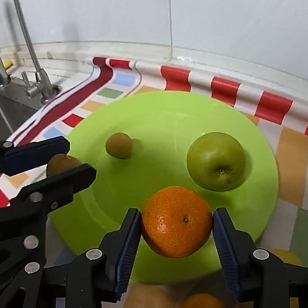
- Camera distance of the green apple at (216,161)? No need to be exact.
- About 6 inches
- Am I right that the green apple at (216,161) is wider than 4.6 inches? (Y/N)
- N
